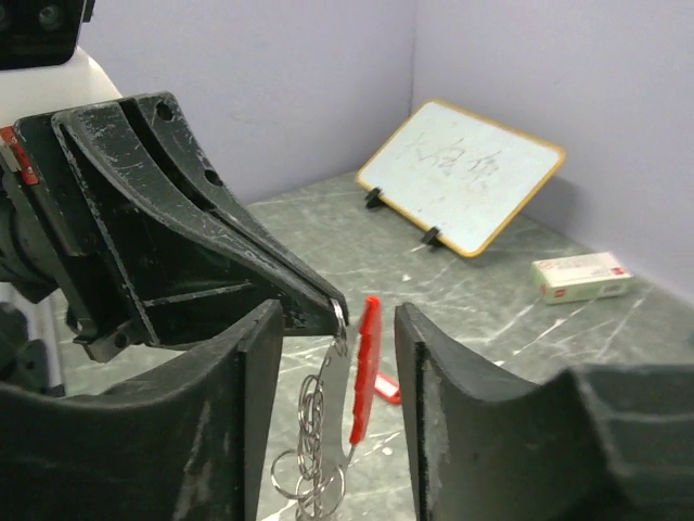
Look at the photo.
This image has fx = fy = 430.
[INFO] pixel [24, 495] camera range: 4 centimeters.
[INFO] estimated depth of pixel [464, 297]: 58 centimeters.
[INFO] camera depth of pixel [65, 286]: 17 centimeters.
[INFO] pixel [345, 313] vs pixel [675, 428] nearer camera: Pixel [675, 428].
[INFO] pixel [66, 223] observed depth: 15 centimeters.
[INFO] pixel [205, 503] z-depth: 8 centimeters.
[INFO] straight-line distance pixel [464, 297] to pixel [675, 428]: 56 centimeters.
[INFO] d(pixel [66, 223], pixel [205, 503]): 12 centimeters.
